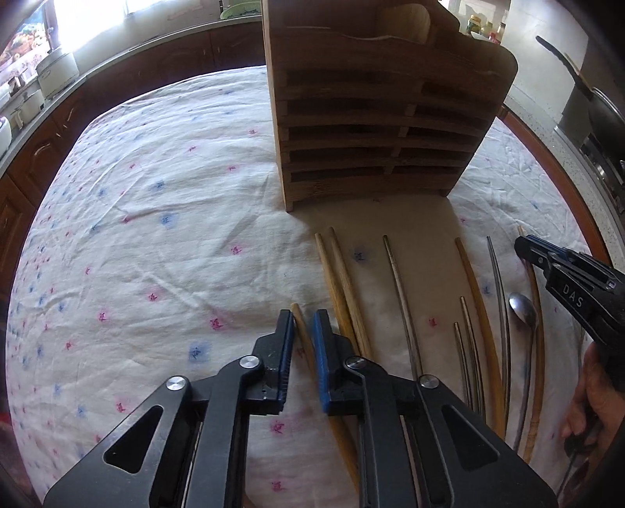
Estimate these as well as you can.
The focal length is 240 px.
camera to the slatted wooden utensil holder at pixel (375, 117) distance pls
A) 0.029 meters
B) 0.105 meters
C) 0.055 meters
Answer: B)
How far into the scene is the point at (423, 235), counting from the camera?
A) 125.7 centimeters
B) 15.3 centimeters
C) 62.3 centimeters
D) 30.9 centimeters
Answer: B)
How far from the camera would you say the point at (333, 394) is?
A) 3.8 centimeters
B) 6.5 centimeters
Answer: B)
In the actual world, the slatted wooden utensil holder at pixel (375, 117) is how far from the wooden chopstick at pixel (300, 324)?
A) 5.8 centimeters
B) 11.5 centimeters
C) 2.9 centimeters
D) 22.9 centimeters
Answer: B)
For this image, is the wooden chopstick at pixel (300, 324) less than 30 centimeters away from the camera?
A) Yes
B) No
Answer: A)
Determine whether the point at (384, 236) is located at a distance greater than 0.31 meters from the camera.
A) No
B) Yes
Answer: A)
